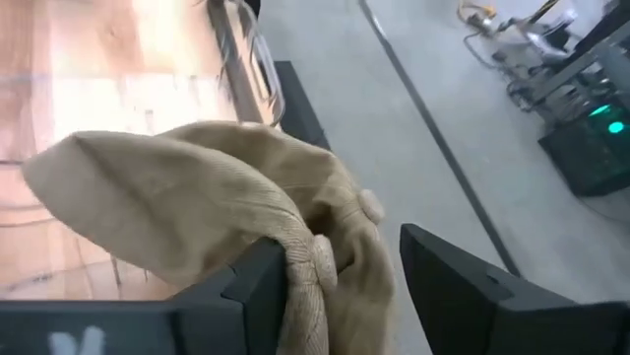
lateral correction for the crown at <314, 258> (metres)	0.011 to the left
